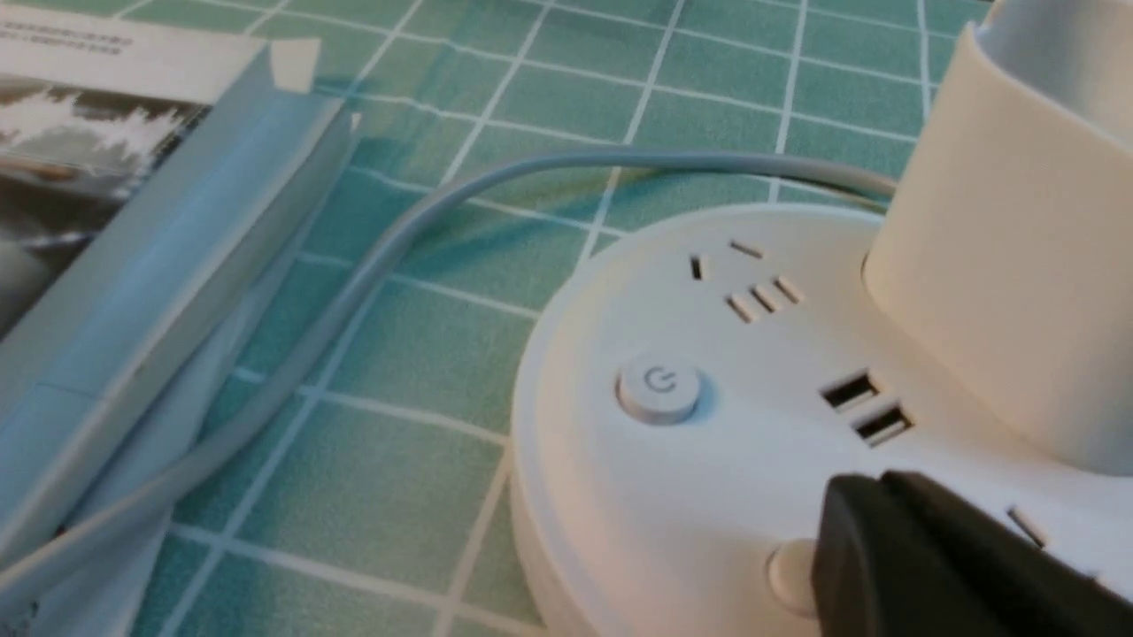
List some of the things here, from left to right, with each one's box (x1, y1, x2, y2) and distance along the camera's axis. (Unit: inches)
1. gray cable: [0, 146, 896, 618]; 4.9 in
2. book: [0, 5, 355, 569]; 6.7 in
3. white round power strip: [512, 204, 1133, 637]; 5.7 in

